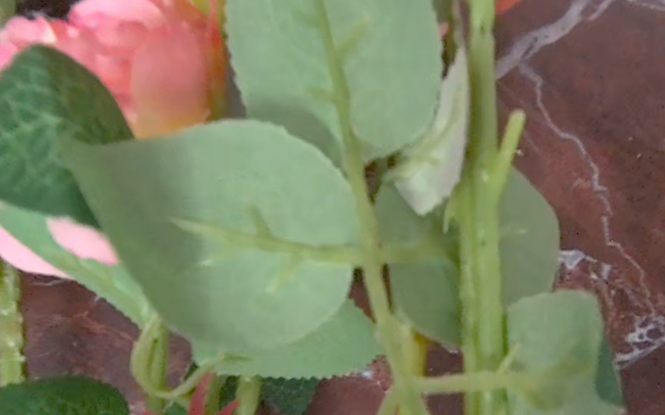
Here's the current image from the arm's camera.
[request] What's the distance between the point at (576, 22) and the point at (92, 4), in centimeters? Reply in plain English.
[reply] The straight-line distance between the point at (576, 22) and the point at (92, 4) is 13.4cm.
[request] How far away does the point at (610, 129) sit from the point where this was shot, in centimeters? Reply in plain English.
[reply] The point at (610, 129) is at a depth of 16.6cm.
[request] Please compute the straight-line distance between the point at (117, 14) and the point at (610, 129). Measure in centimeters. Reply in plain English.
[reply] Going straight from the point at (117, 14) to the point at (610, 129) covers 13.6cm.
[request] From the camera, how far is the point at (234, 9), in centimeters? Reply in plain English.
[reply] The z-distance from the camera to the point at (234, 9) is 10.1cm.
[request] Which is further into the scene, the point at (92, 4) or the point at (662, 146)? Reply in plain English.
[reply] In terms of distance to the camera, between the point at (92, 4) and the point at (662, 146) the larger belongs to the point at (662, 146).
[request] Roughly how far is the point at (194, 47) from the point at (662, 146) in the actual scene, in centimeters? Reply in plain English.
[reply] The distance of the point at (194, 47) from the point at (662, 146) is about 13.8cm.
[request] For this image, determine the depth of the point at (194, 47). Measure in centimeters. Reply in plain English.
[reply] The distance from the camera to the point at (194, 47) is 13.1cm.
